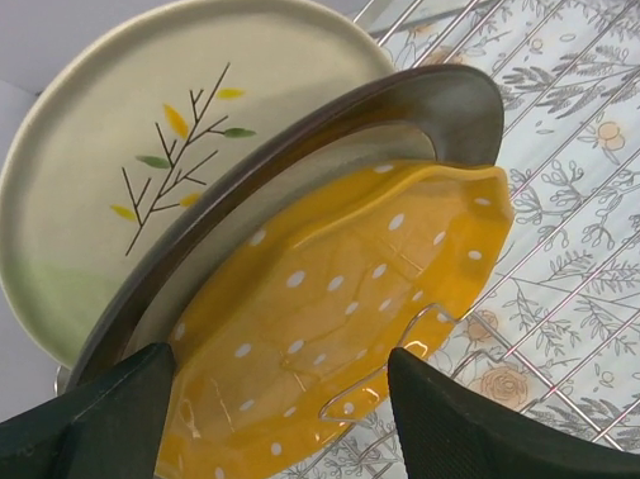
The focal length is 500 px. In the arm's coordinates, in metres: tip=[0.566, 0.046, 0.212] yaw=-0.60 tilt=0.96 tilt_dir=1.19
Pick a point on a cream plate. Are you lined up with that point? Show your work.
Cream plate: pixel (188, 86)
Spot straight below the gripper: (334, 343)
Gap right in the picture ~ -0.045 m
Gap up in the picture ~ 0.101 m
Picture right, in the arm's axes = (cos(yaw), sin(yaw)) = (cos(-0.60), sin(-0.60)) = (0.825, -0.565)
Picture up, in the arm's axes = (-sin(yaw), cos(yaw)) = (0.565, 0.825)
Move = gap right * picture right + gap up * picture up = -0.045 * (0.825, -0.565) + 0.101 * (0.565, 0.825) = (0.020, 0.109) m
New position = tip + move = (0.566, 0.046) + (0.020, 0.109) = (0.586, 0.155) m
Distance to move = sqrt(0.020**2 + 0.109**2) = 0.111 m
Lined up (within 0.02 m)? 0.111 >= 0.02, so no
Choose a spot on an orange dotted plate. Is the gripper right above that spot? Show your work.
Orange dotted plate: pixel (287, 335)
Spot straight below the gripper: (334, 343)
Gap right in the picture ~ -0.013 m
Gap up in the picture ~ 0.005 m
Picture right, in the arm's axes = (cos(yaw), sin(yaw)) = (cos(-0.60), sin(-0.60)) = (0.825, -0.565)
Picture up, in the arm's axes = (-sin(yaw), cos(yaw)) = (0.565, 0.825)
Move = gap right * picture right + gap up * picture up = -0.013 * (0.825, -0.565) + 0.005 * (0.565, 0.825) = (-0.008, 0.011) m
New position = tip + move = (0.566, 0.046) + (-0.008, 0.011) = (0.558, 0.057) m
Distance to move = sqrt((-0.008)**2 + 0.011**2) = 0.014 m
Lined up (within 0.02 m)? 0.014 < 0.02, so yes
